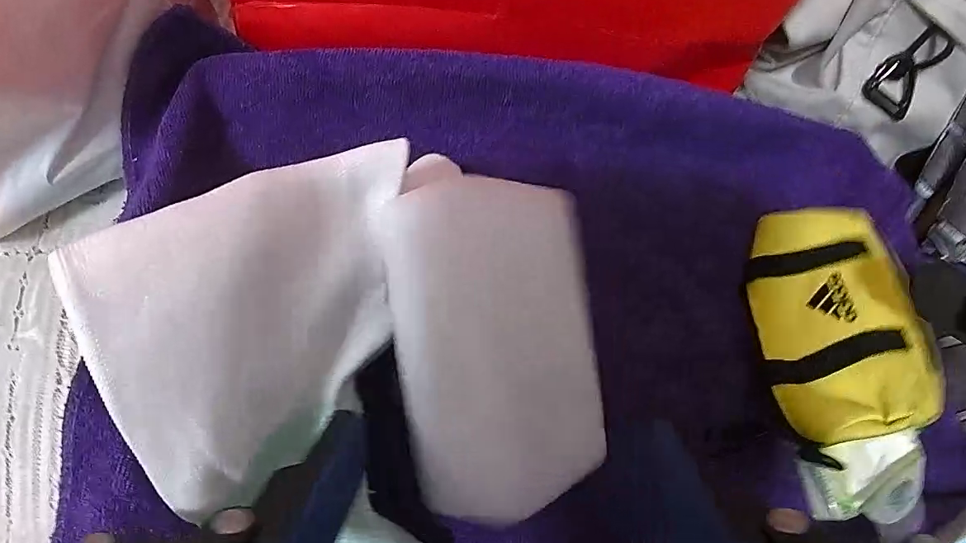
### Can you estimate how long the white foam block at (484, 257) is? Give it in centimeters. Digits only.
8.4

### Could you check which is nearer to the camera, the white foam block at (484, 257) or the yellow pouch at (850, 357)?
white foam block

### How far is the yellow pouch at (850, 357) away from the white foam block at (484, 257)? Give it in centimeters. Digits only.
13.5

